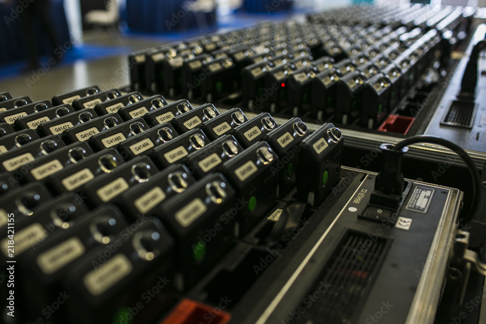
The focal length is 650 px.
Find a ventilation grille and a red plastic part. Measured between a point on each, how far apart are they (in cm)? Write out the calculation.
Ventilation grille: at (460, 114), depth ≈ 92.7 cm
Red plastic part: at (397, 124), depth ≈ 91.5 cm
Difference in the image plane ≈ 9.4 cm
Depth difference = 92.7 - 91.5 = 1.2 cm
Distance = √(difference in the image plane² + depth difference²) = √(9.4² + 1.2²) = 9.5 cm
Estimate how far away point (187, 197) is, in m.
0.48
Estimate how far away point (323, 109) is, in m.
0.85
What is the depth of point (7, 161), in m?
0.53
